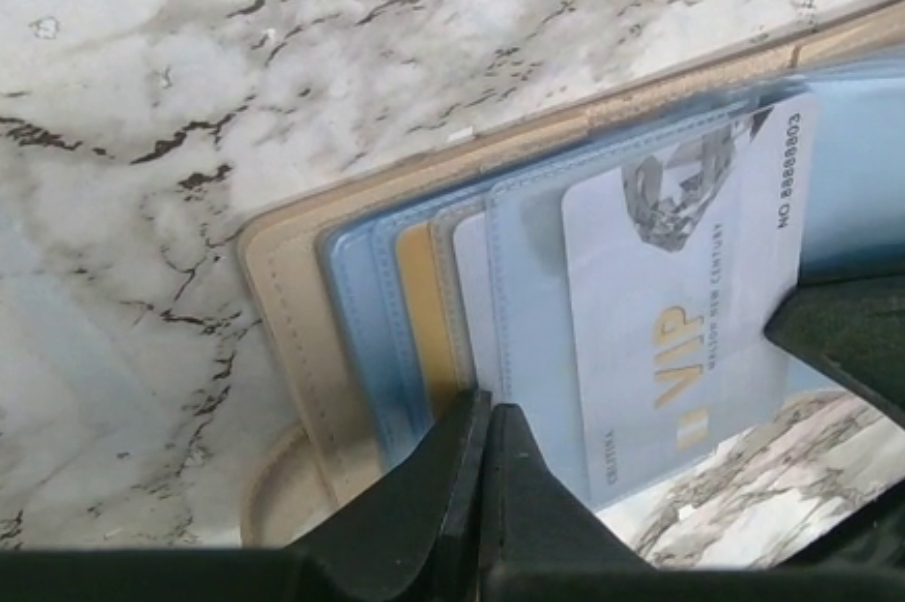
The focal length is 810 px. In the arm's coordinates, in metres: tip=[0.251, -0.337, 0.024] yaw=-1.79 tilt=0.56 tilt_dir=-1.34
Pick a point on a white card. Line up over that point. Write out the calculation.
White card: at (684, 238)
Spot straight below the gripper: (456, 388)
Error right in the image ≈ 0.042 m
Error up in the image ≈ 0.026 m
Image right, in the arm's axes = (cos(yaw), sin(yaw)) = (cos(-1.79), sin(-1.79)) = (-0.217, -0.976)
Image up, in the arm's axes = (-sin(yaw), cos(yaw)) = (0.976, -0.217)
Move = error right × image right + error up × image up = 0.042 × (-0.217, -0.976) + 0.026 × (0.976, -0.217) = (0.016, -0.047) m
New position = tip + move = (0.251, -0.337) + (0.016, -0.047) = (0.267, -0.384) m
Distance to move = √(0.016² + (-0.047)²) = 0.050 m
Lined up before the move (within 0.02 m)? 0.050 ≥ 0.02, so no
